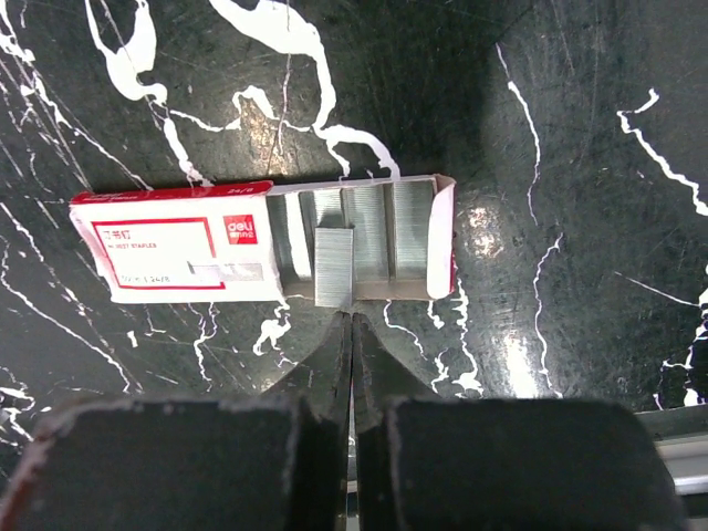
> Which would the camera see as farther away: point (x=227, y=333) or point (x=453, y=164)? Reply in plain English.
My answer is point (x=227, y=333).
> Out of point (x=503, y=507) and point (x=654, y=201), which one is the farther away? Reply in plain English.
It's point (x=654, y=201).
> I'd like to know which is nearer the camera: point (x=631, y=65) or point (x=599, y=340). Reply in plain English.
Point (x=631, y=65) is closer to the camera.
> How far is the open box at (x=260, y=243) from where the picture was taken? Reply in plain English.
It's roughly 13.9 centimetres from the lens.
